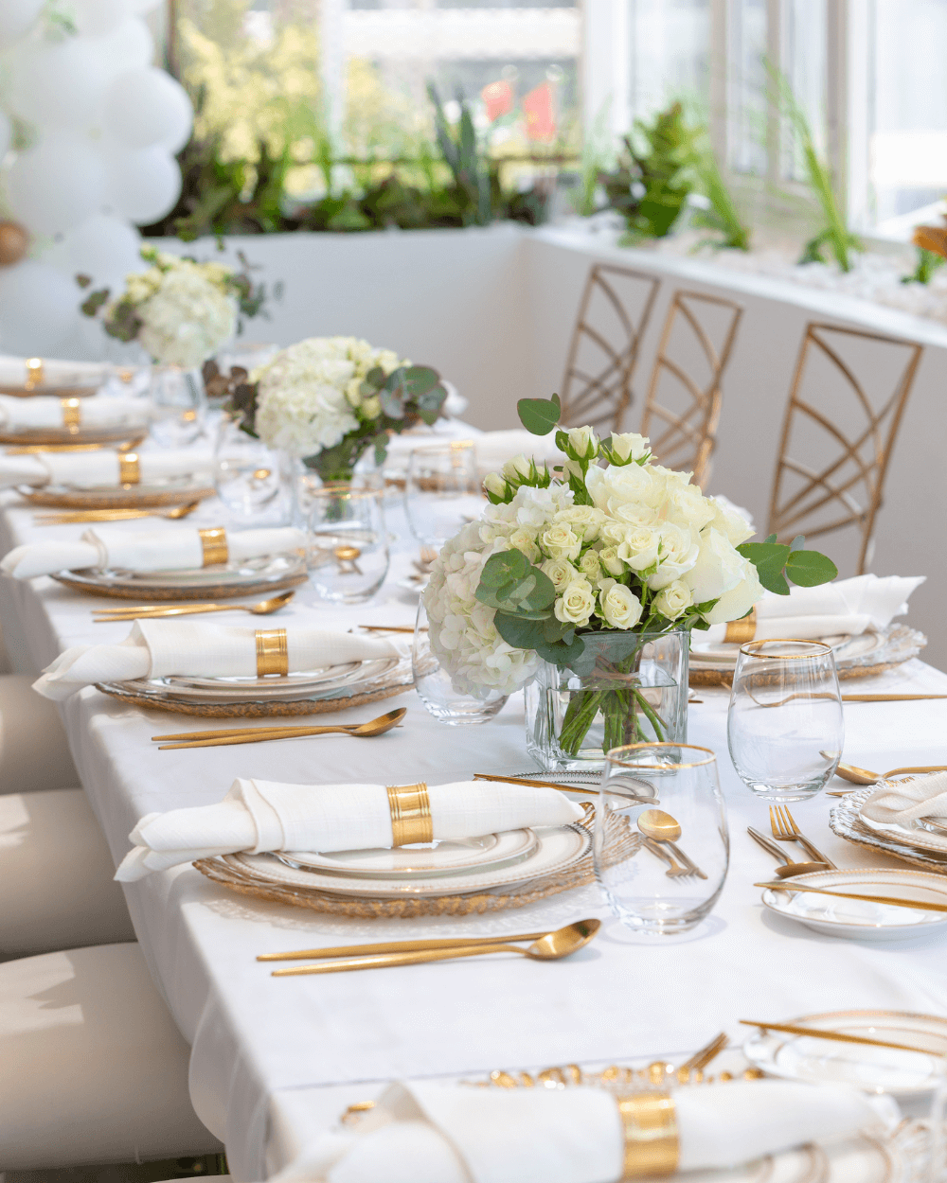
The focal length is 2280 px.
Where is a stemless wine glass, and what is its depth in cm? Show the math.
Location: (669, 842)
Edge pixels: (659, 743), (662, 932)
Size in pixels = sqrt((662 - 659)**2 + (932 - 743)**2) = 189 px
Actual size ~ 12.7 cm
Distance from the camera = focal length * actual size / size in pixels = 2280 * 12.7 / 189 = 153.2 cm
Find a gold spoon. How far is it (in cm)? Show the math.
Location: (533, 951)
Edge pixels: (273, 975), (595, 935)
Size in pixels = sqrt((595 - 273)**2 + (975 - 935)**2) = 324 px
Actual size ~ 22.2 cm
Distance from the camera = focal length * actual size / size in pixels = 2280 * 22.2 / 324 = 156.2 cm
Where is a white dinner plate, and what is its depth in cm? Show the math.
Location: (533, 866)
Edge pixels: (227, 856), (590, 848)
Size in pixels = sqrt((590 - 227)**2 + (856 - 848)**2) = 363 px
Actual size ~ 26.0 cm
Distance from the camera = focal length * actual size / size in pixels = 2280 * 26.0 / 363 = 163.3 cm
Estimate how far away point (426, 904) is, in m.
1.599
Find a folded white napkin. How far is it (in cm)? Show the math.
Location: (328, 819)
Edge pixels: (129, 837), (577, 804)
Size in pixels = sqrt((577 - 129)**2 + (837 - 804)**2) = 449 px
Actual size ~ 32.9 cm
Distance from the camera = focal length * actual size / size in pixels = 2280 * 32.9 / 449 = 167.1 cm
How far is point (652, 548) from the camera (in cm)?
176.7
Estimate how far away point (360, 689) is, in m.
2.094
